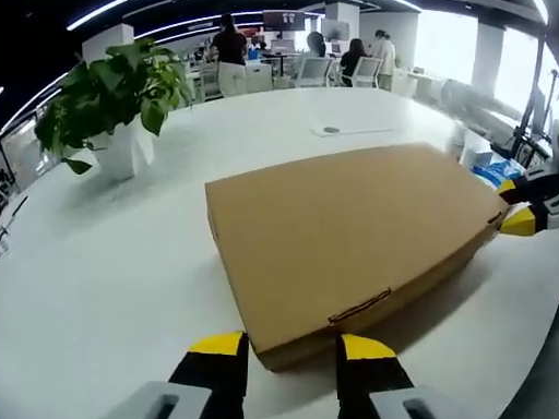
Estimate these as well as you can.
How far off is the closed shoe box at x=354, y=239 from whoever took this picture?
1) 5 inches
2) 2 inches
1

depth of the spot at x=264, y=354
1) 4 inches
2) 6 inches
1

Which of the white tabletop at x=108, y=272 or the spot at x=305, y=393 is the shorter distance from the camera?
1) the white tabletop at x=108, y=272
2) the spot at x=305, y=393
2

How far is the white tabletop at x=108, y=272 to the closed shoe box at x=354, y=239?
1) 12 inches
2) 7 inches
1

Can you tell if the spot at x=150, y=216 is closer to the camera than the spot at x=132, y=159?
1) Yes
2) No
1

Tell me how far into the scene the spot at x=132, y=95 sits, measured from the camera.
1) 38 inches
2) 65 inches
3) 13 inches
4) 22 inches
3

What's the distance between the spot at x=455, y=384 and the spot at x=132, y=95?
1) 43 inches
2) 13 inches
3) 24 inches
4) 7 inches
3

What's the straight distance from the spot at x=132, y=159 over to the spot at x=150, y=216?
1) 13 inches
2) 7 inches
2

